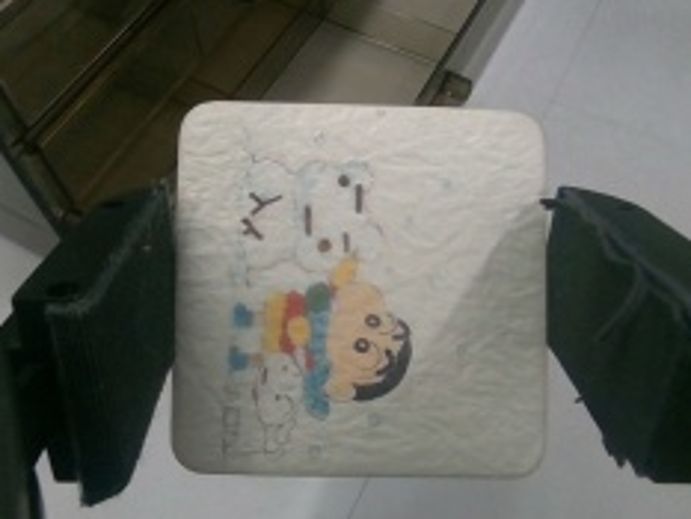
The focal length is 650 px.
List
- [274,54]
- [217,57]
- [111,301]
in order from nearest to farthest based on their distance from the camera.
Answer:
[111,301]
[217,57]
[274,54]

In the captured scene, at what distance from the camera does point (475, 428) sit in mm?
102

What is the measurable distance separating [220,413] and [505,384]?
46 mm

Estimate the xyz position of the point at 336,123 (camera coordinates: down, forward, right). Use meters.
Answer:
(-0.023, 0.110, -0.002)

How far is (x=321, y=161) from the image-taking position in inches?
4.30

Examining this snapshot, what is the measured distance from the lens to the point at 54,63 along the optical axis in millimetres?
166

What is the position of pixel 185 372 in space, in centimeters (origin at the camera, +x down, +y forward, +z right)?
(1.8, 10.2, -2.6)

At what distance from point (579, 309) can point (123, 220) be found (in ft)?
0.23

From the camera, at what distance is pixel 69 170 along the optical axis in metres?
0.19

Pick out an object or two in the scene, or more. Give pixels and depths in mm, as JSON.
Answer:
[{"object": "square cartoon coaster", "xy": [360, 292], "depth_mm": 106}]

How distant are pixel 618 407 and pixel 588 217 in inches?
1.09

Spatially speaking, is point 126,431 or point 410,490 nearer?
point 126,431

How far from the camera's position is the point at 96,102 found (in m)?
0.19

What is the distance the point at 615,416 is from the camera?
0.09 m

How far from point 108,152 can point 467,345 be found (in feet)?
0.46

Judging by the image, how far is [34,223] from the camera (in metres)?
0.20

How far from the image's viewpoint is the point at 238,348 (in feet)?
0.34

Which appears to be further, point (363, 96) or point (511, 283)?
point (363, 96)
